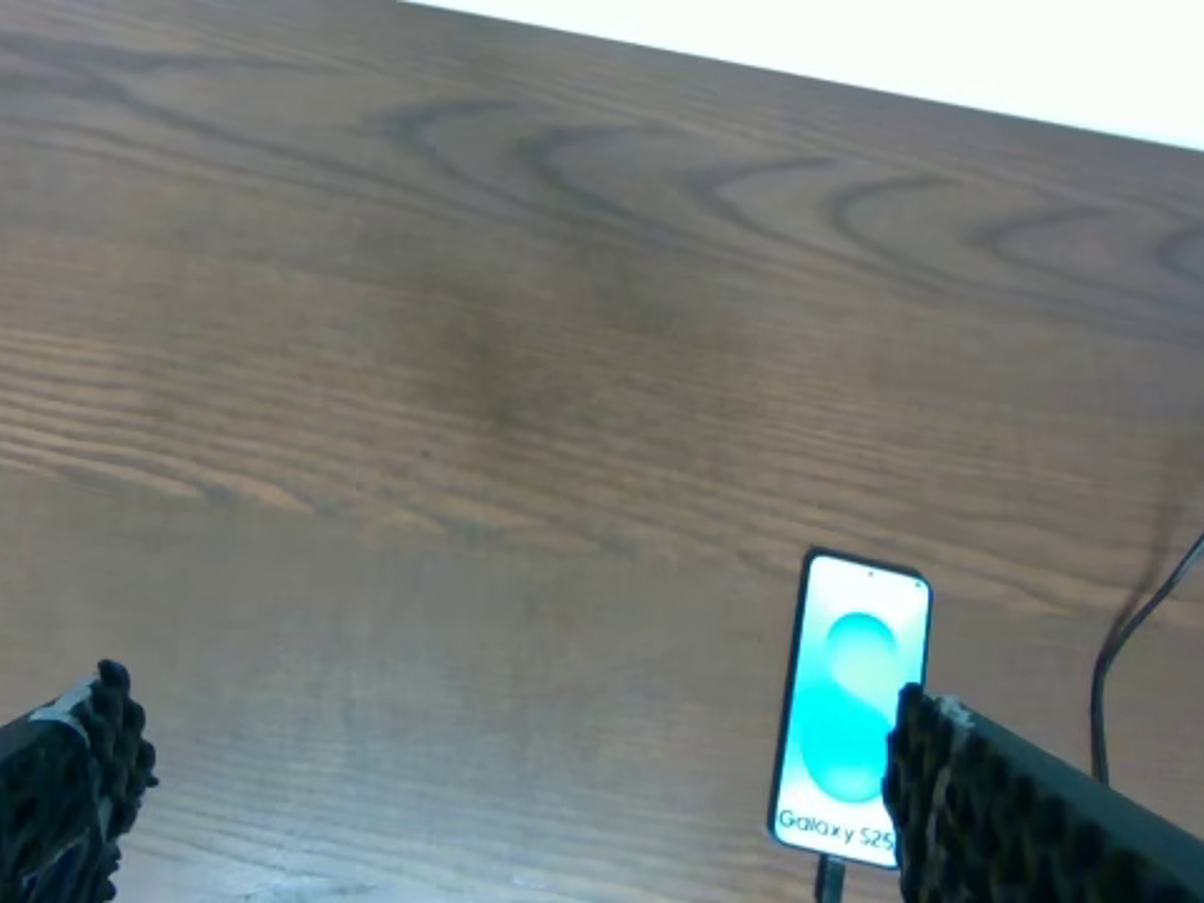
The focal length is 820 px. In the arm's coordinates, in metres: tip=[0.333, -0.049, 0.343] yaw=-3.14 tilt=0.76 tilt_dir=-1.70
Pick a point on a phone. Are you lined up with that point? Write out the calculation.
Phone: pixel (859, 655)
Going straight down, the gripper lands at: (435, 710)
Error right in the picture ≈ 0.233 m
Error up in the picture ≈ 0.032 m
Picture right, in the arm's axes = (cos(yaw), sin(yaw)) = (cos(-3.14), sin(-3.14)) = (-1.000, -0.002)
Picture up, in the arm's axes = (-sin(yaw), cos(yaw)) = (0.002, -1.000)
Move = error right · picture right + error up · picture up = 0.233 · (-1.000, -0.002) + 0.032 · (0.002, -1.000) = (-0.233, -0.032) m
New position = tip + move = (0.333, -0.049) + (-0.233, -0.032) = (0.100, -0.081) m
Distance to move = √((-0.233)² + (-0.032)²) = 0.235 m
Lined up (within 0.02 m)? 0.235 ≥ 0.02, so no
